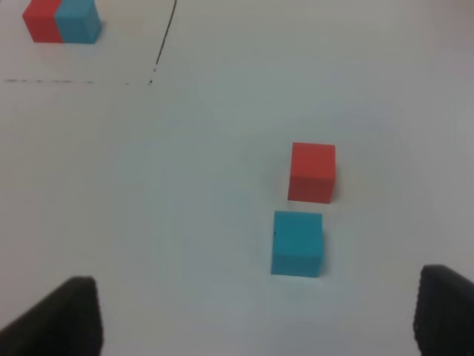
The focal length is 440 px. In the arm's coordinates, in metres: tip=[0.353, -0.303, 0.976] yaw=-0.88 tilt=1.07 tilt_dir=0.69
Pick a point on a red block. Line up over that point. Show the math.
Red block: at (313, 159)
Where the gripper would land: below the picture
Gap right in the picture ≈ 0.064 m
Gap up in the picture ≈ 0.209 m
Picture right, in the arm's axes = (cos(yaw), sin(yaw)) = (cos(-0.88), sin(-0.88)) = (0.637, -0.771)
Picture up, in the arm's axes = (-sin(yaw), cos(yaw)) = (0.771, 0.637)
Move = gap right · picture right + gap up · picture up = 0.064 · (0.637, -0.771) + 0.209 · (0.771, 0.637) = (0.202, 0.084) m
Target = tip + move = (0.353, -0.303) + (0.202, 0.084) = (0.555, -0.219) m
Length of the move = √(0.202² + 0.084²) = 0.219 m
Already lined up (within 0.02 m)? 0.219 ≥ 0.02, so no
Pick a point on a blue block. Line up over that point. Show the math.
Blue block: at (297, 230)
Where the gripper would land: below the picture
Gap right in the picture ≈ 0.044 m
Gap up in the picture ≈ 0.140 m
Picture right, in the arm's axes = (cos(yaw), sin(yaw)) = (cos(-0.88), sin(-0.88)) = (0.637, -0.771)
Picture up, in the arm's axes = (-sin(yaw), cos(yaw)) = (0.771, 0.637)
Move = gap right · picture right + gap up · picture up = 0.044 · (0.637, -0.771) + 0.140 · (0.771, 0.637) = (0.136, 0.055) m
Target = tip + move = (0.353, -0.303) + (0.136, 0.055) = (0.489, -0.248) m
Length of the move = √(0.136² + 0.055²) = 0.147 m
Already lined up (within 0.02 m)? 0.147 ≥ 0.02, so no
